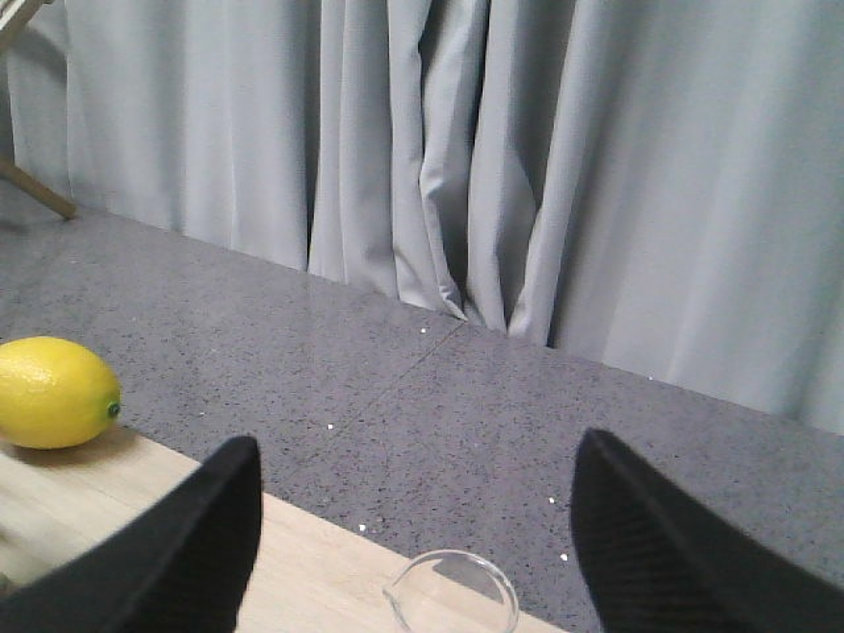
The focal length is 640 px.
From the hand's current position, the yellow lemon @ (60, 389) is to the left.
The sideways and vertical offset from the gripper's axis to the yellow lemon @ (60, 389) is 20 centimetres to the left and 10 centimetres down.
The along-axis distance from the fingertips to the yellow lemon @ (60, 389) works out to 22 centimetres.
